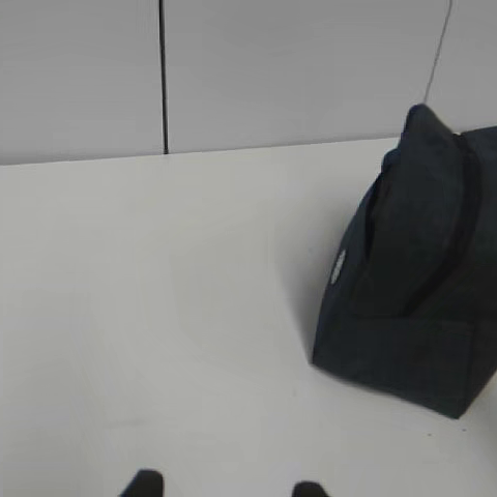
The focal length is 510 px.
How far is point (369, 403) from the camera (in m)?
0.41
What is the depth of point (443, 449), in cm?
38.4
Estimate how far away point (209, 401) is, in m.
0.41
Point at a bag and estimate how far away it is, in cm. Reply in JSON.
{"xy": [430, 300], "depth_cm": 36.8}
